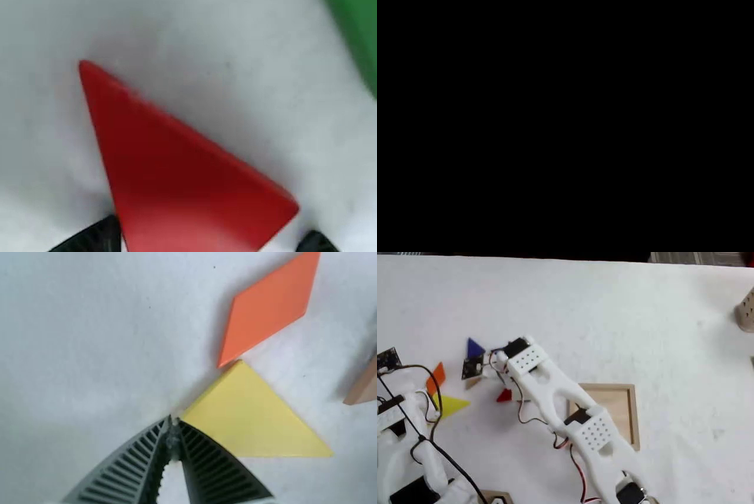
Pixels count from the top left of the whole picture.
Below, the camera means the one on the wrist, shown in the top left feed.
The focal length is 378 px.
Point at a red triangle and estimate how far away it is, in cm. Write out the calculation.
Pixel: (180, 191)
Edge pixels: (115, 205), (253, 167)
Apparent span = √((253 − 115)² + (205 − 167)²) = 143 px
True span ≈ 4.1 cm
Depth = focal length × true span / apparent span = 378 × 4.1 / 143 = 10.8 cm
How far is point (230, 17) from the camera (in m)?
0.09
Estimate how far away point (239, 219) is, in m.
0.11
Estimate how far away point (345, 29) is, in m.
0.09
